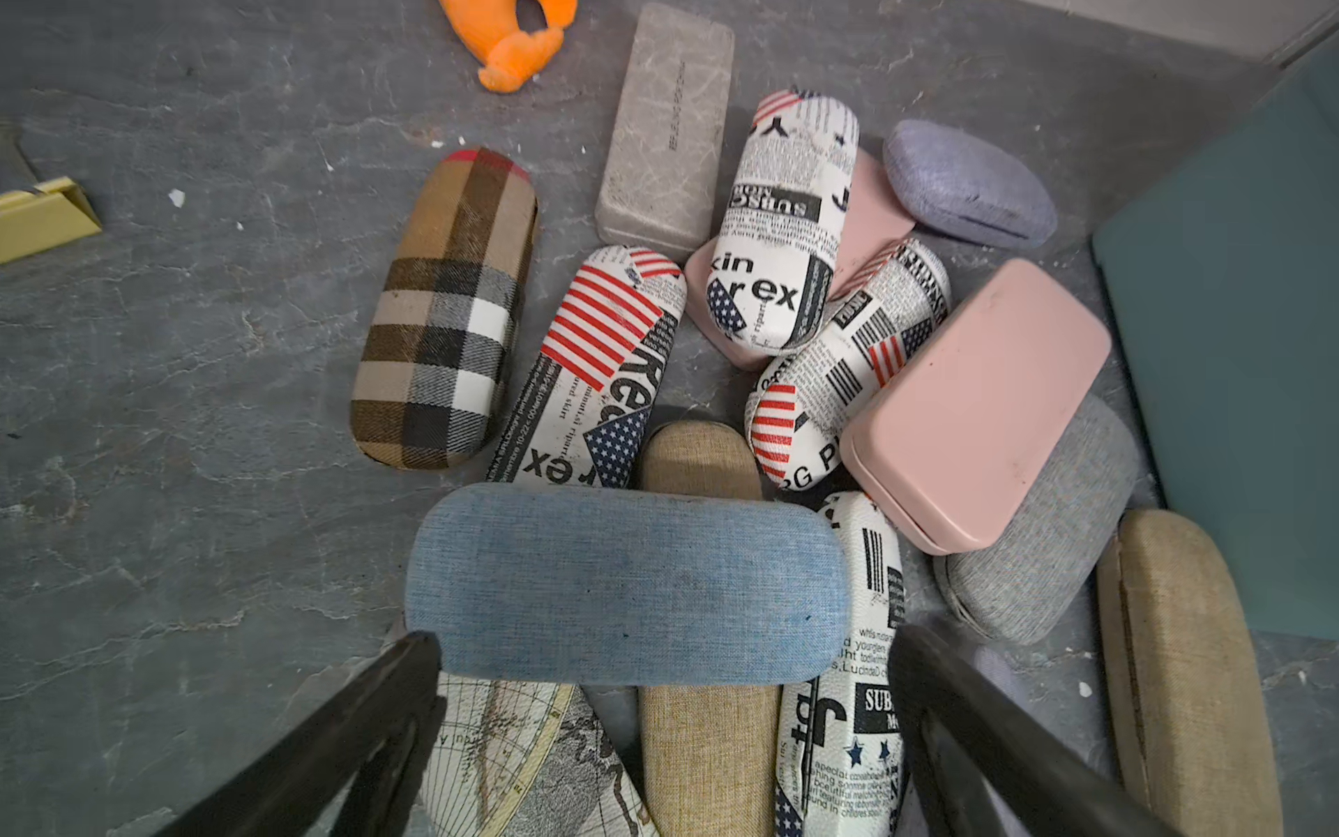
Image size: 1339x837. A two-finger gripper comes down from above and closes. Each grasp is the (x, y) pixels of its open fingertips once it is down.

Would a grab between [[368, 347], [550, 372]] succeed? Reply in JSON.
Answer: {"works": false, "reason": "blocked"}

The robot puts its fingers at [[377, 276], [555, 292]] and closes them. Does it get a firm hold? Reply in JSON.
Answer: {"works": true}

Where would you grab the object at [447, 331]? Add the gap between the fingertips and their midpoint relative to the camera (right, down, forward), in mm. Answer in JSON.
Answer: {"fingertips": [[375, 290], [550, 319]], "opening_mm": 87, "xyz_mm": [-106, -46, 244]}

